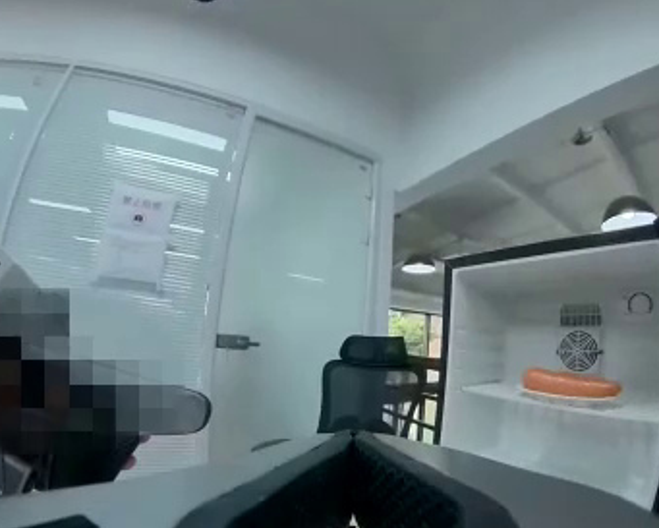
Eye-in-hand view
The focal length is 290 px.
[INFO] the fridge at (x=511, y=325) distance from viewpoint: 0.61 m
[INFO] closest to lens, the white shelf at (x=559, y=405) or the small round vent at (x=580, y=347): The white shelf
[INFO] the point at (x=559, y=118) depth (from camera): 1.11 m
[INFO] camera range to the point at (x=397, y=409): 1.26 m
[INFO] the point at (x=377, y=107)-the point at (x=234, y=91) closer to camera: The point at (x=234, y=91)
